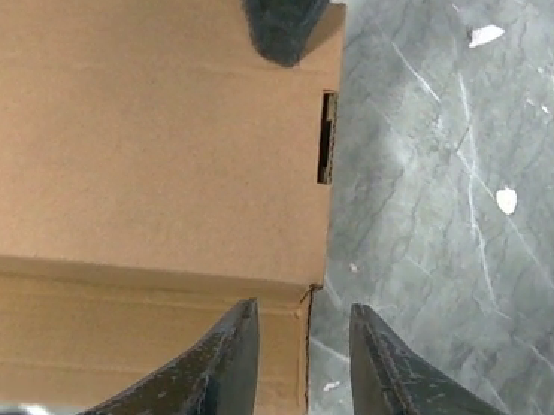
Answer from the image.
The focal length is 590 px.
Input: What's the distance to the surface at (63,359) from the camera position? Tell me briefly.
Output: 0.215 m or so.
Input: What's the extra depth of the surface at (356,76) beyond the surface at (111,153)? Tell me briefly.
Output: Around 0.064 m deeper.
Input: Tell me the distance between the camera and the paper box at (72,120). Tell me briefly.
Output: Roughly 0.178 m from the viewpoint.
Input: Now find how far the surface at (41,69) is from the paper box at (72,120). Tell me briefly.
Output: Straight line: 0.018 m.
